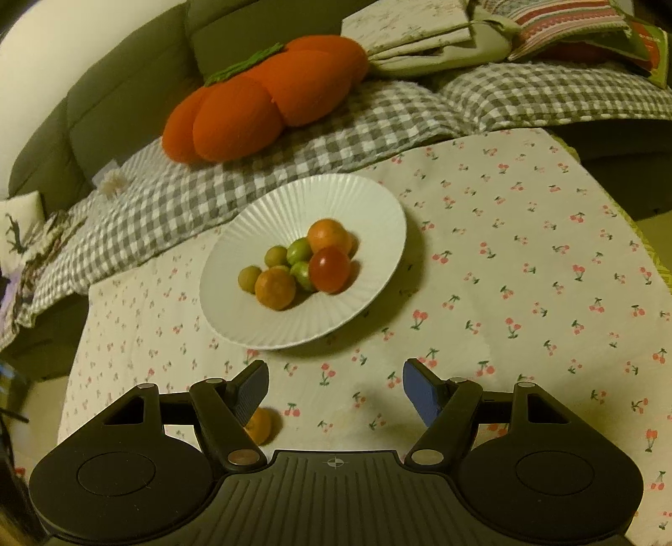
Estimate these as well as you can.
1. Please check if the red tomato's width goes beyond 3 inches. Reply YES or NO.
NO
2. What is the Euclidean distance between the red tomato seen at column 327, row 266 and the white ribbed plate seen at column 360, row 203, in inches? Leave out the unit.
3.8
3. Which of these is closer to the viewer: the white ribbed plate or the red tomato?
red tomato
